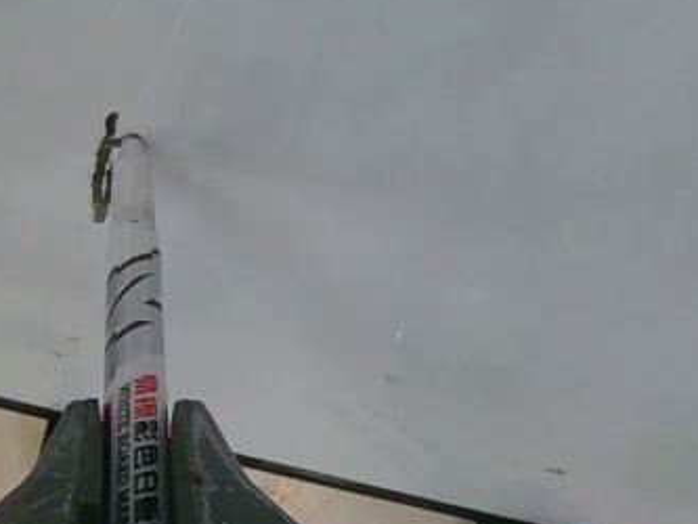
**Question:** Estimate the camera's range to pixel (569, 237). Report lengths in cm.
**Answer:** Approx. 20.1 cm

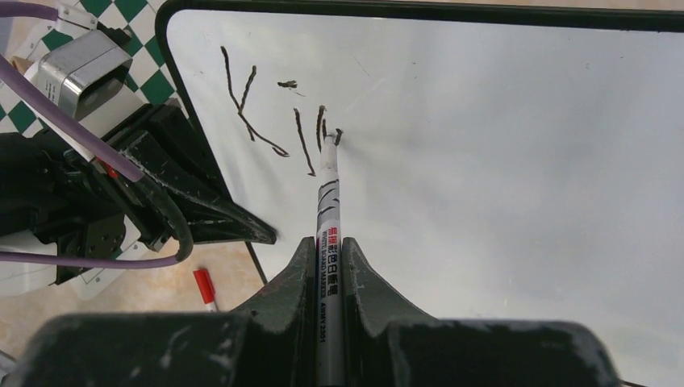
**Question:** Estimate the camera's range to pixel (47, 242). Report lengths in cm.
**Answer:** Approx. 26.1 cm

